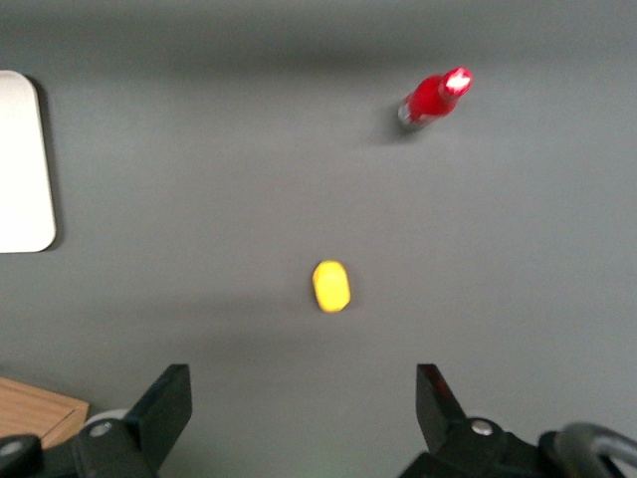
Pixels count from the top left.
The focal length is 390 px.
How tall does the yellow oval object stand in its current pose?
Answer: Around 4.0 cm
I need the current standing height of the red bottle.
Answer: Around 18.2 cm
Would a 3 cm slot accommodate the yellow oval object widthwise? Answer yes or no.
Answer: No
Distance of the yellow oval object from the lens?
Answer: Around 57.3 cm
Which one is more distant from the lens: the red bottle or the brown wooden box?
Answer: The brown wooden box
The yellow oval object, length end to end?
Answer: Around 7.9 cm
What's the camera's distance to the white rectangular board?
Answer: Around 58.5 cm
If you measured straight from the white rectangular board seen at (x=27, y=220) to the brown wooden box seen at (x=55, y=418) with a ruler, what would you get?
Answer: Around 30.6 cm
